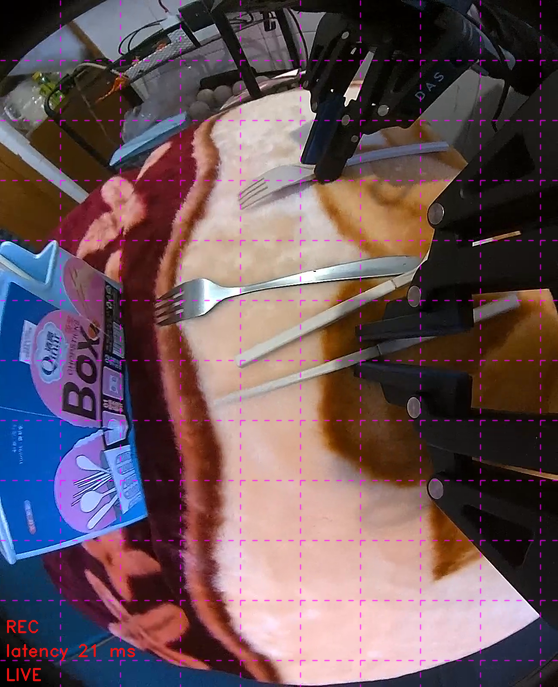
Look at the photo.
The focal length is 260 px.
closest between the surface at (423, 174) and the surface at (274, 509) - the surface at (274, 509)
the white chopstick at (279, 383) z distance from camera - 5.2 inches
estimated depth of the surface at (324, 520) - 4.4 inches
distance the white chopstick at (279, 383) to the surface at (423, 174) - 6.6 inches
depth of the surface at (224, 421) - 5.2 inches
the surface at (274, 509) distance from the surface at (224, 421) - 2.1 inches
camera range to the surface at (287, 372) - 5.2 inches
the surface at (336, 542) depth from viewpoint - 4.3 inches
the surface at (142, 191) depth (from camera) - 7.6 inches
